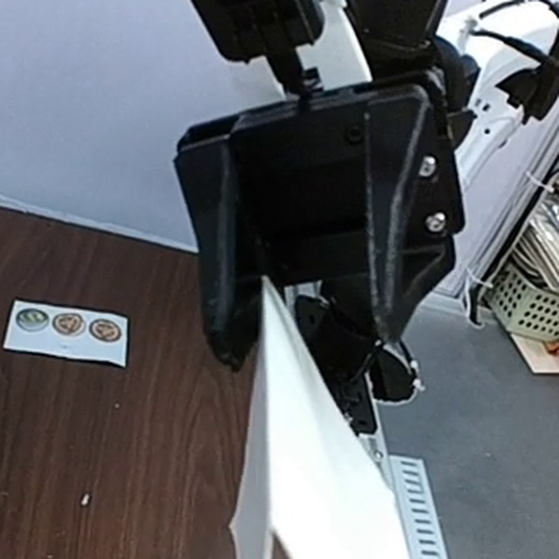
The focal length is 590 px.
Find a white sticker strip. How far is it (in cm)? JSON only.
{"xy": [39, 330], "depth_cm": 52.8}
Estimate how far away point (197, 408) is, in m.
0.524
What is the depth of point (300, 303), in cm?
66.9
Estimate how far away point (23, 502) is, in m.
0.393
